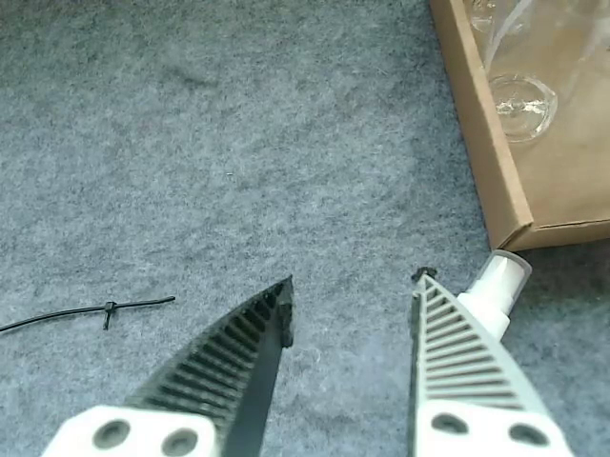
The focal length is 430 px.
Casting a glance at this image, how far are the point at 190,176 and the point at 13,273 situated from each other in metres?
0.110

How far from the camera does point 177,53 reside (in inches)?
10.17

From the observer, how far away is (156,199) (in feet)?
0.764

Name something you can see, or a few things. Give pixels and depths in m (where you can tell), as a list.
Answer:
- box (486, 143): 0.175 m
- tie (109, 310)

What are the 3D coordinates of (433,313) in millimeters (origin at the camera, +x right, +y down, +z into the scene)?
(34, 23, 114)

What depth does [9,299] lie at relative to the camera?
9.12 inches

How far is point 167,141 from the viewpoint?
0.794ft

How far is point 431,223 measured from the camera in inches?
8.00

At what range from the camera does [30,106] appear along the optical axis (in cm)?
26.8

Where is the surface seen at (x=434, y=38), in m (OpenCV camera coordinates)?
(0.069, -0.102, 0.231)

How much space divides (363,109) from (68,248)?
6.91 inches

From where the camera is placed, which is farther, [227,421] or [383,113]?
[383,113]

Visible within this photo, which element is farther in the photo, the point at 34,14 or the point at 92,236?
the point at 34,14

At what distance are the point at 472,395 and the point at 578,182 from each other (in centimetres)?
15.2

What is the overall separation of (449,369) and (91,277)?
196mm

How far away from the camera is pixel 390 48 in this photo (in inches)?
9.21

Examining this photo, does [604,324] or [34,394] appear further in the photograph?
[34,394]

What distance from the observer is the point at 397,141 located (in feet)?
0.714
